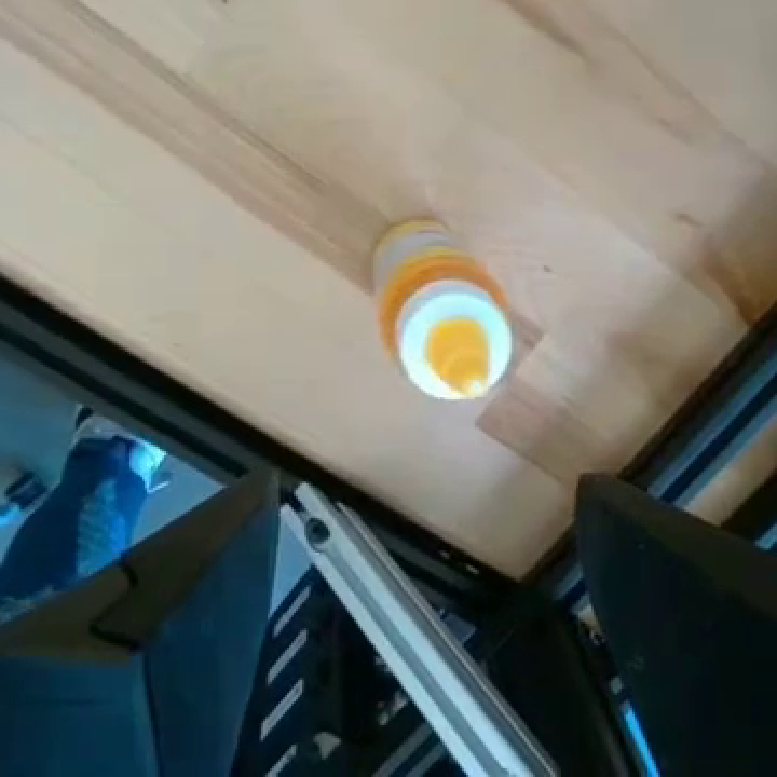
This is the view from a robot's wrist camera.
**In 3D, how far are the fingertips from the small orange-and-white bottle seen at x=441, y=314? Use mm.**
70 millimetres.

